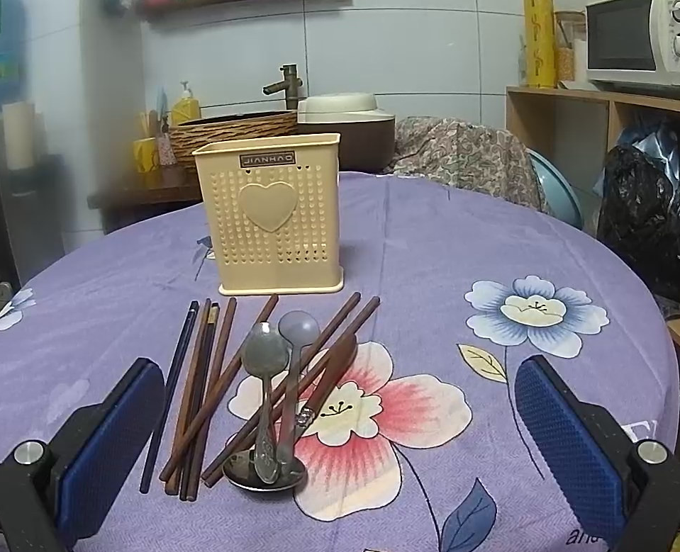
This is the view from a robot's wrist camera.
What depth does the camera see point (200, 161) at, in cm? Reply in plain English. -> Around 38.8 centimetres.
Let me know the depth of point (360, 288). [cm] Reply in plain English. -> Looks like 44.7 centimetres.
Which of the purple flowered tablecloth at (480, 417) and the cream perforated utensil holder at (271, 215) is at the greater distance from the camera? Reply in plain English. -> That would be the cream perforated utensil holder.
How far from the camera would you say the microwave at (636, 38) is, in cm? Reply in plain English. -> 70.4 centimetres, roughly.
Tell me the distance between the camera and point (254, 159). [cm] Reply in plain English. -> It's about 38.6 centimetres away.
What's the distance from my viewpoint to point (374, 467), in cm? Reply in plain English. -> About 23.9 centimetres from the camera.
